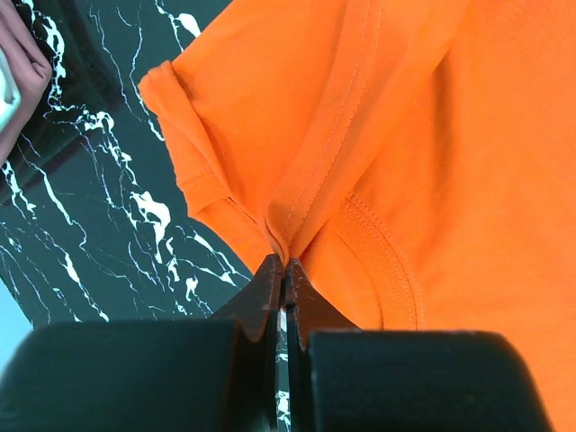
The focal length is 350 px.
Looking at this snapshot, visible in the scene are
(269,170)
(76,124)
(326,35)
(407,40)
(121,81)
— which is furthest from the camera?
(76,124)

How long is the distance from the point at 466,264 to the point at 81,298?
1.073 ft

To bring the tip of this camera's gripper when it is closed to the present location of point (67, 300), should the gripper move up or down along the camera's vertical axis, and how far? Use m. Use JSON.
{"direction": "down", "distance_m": 0.059}

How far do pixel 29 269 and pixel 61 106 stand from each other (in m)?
0.178

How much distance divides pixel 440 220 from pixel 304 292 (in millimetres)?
118

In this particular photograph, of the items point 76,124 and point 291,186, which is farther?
point 76,124

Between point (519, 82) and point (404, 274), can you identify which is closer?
point (519, 82)

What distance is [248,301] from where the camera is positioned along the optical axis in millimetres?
92

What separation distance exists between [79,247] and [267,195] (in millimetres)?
205

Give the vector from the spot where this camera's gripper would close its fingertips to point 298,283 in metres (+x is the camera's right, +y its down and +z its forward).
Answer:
(0.005, 0.000, -0.042)

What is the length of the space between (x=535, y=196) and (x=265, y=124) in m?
0.146

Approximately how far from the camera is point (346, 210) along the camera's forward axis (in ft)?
0.661

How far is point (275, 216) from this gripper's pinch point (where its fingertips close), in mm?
28

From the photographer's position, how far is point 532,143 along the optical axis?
16.3cm

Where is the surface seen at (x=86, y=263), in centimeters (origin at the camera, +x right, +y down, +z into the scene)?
(-18.1, 3.9, 31.1)

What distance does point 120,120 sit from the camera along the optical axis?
25.5cm

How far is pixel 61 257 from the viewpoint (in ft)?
1.061

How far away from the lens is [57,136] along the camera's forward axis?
0.285 m

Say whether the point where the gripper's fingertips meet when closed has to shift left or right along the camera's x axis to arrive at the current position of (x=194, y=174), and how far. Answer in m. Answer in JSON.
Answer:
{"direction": "left", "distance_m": 0.059}

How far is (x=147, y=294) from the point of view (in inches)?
11.44

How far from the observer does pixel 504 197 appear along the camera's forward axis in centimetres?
17.3

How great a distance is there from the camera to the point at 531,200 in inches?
6.67

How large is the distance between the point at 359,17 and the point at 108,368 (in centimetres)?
18.0

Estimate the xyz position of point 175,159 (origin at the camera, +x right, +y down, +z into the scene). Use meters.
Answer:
(-0.075, -0.039, 0.229)

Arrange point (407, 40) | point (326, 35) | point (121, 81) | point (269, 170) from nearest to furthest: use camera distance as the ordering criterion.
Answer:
point (407, 40), point (326, 35), point (269, 170), point (121, 81)

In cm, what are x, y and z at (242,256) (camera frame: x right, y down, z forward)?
(-3.1, 2.4, 23.0)

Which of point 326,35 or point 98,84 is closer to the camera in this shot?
point 326,35
